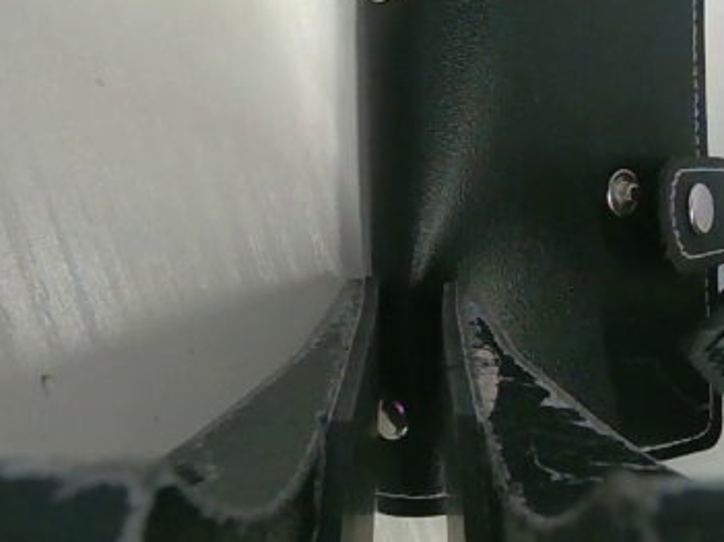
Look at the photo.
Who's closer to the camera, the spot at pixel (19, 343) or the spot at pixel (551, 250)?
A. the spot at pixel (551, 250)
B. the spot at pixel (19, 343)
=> B
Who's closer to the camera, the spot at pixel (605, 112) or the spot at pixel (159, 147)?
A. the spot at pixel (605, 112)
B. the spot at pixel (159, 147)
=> B
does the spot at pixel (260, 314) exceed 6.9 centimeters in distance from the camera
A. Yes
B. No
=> A
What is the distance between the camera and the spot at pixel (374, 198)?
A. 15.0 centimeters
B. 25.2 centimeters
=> A
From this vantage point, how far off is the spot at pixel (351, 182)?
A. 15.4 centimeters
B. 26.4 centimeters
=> A
